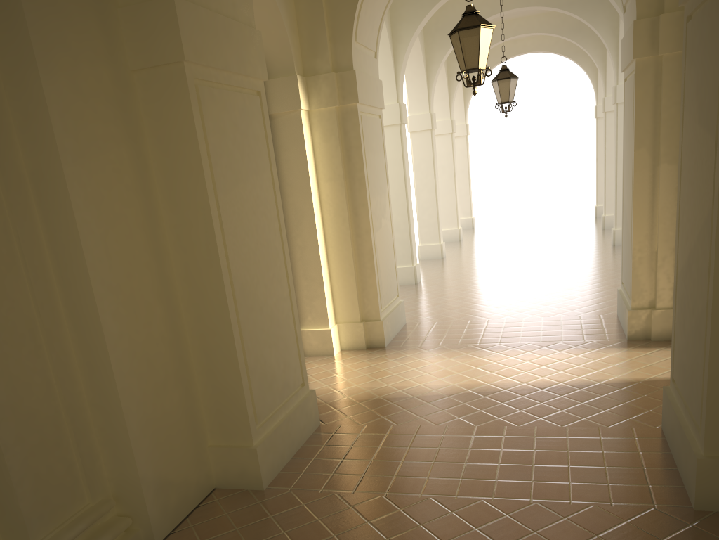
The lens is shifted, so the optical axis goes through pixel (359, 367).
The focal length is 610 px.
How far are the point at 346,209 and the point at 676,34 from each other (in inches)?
182

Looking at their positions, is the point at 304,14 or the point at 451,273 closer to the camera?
the point at 304,14

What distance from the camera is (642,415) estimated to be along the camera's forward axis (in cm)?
618

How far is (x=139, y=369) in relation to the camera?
186 inches

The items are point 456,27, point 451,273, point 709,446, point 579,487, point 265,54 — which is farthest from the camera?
point 451,273

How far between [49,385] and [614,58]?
15.9 metres

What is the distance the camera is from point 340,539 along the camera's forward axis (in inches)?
185

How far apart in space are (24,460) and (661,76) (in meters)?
8.04

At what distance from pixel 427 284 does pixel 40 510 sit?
36.8 feet

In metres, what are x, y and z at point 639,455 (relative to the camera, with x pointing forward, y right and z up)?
(5.41, 2.46, -0.77)

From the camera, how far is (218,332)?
17.2 feet

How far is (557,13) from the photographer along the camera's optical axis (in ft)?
60.9

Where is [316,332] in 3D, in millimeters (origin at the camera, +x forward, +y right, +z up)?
(9483, -666, 555)

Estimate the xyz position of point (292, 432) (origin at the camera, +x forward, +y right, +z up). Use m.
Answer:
(6.22, -0.68, -0.64)

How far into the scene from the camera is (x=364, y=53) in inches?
358

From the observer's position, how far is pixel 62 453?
4.43m

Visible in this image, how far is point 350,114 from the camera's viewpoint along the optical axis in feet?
28.7

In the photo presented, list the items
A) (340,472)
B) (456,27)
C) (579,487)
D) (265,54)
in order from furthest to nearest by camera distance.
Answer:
(265,54), (456,27), (340,472), (579,487)

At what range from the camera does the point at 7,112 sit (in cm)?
399

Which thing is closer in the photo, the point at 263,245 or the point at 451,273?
the point at 263,245

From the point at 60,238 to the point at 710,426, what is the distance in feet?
15.5

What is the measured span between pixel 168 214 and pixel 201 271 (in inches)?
20.5

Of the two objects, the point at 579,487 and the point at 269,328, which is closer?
the point at 579,487
